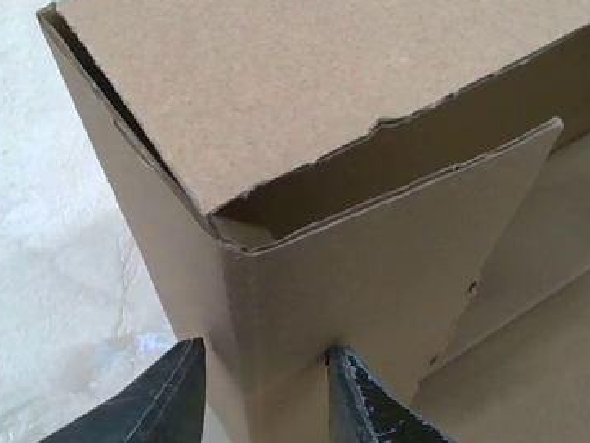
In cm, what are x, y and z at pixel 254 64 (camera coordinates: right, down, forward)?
(-0.7, -2.6, 10.9)

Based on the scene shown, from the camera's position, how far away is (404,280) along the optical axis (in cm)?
14.0

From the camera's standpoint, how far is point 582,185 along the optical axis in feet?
1.00

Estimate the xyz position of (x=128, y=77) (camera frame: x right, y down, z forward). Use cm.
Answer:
(-2.8, -2.4, 10.9)

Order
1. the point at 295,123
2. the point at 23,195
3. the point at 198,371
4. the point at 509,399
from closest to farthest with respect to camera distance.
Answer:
the point at 295,123, the point at 198,371, the point at 509,399, the point at 23,195

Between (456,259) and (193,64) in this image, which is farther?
(456,259)

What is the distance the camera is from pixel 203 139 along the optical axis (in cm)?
10.0

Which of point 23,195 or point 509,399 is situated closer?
point 509,399

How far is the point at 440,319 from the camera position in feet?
0.59

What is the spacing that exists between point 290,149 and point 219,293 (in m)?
0.03

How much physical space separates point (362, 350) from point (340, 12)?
3.32 inches

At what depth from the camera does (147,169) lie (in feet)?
0.36

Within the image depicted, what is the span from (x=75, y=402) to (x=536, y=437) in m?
0.18

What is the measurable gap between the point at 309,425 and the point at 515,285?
127mm

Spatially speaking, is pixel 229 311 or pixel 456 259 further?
pixel 456 259

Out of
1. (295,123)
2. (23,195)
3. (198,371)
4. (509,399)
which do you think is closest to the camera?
(295,123)

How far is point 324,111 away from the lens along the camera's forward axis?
10.2cm

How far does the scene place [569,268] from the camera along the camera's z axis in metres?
0.28

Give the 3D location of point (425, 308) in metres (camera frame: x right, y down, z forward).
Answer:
(0.034, 0.023, 0.164)

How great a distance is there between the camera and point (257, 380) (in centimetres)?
14.3

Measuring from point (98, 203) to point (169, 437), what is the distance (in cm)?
21.7

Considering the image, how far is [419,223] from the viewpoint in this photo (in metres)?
0.12

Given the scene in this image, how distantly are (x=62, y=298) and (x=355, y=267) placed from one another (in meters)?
0.19
